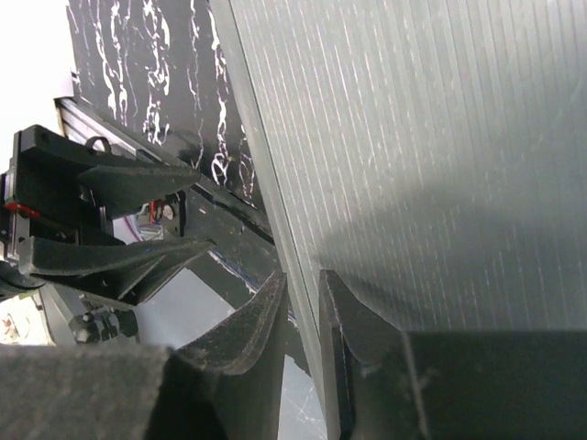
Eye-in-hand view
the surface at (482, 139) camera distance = 0.111 meters
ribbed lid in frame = yes
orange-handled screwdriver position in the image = orange-handled screwdriver not visible
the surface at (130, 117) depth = 0.533 meters
